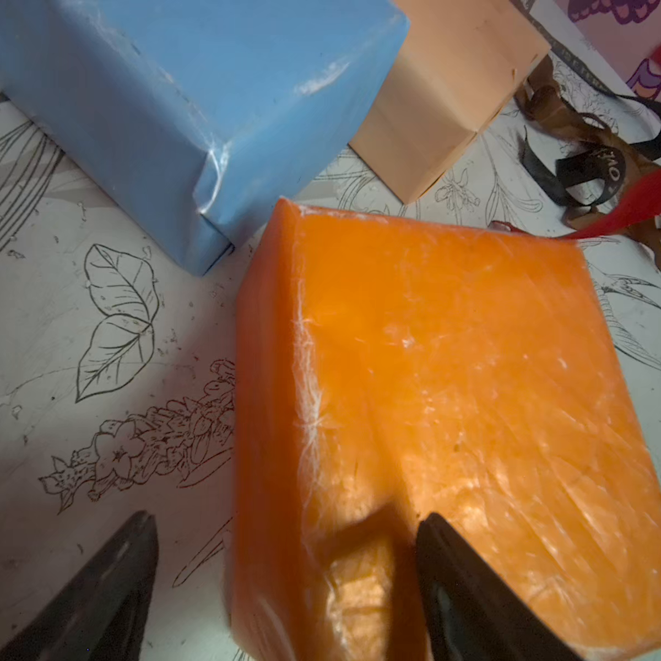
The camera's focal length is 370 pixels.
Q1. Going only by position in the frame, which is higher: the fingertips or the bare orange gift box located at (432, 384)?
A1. the bare orange gift box located at (432, 384)

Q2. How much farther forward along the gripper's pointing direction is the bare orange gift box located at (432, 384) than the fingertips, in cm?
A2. 3.0 centimetres

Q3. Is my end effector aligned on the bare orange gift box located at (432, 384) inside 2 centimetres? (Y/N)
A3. N

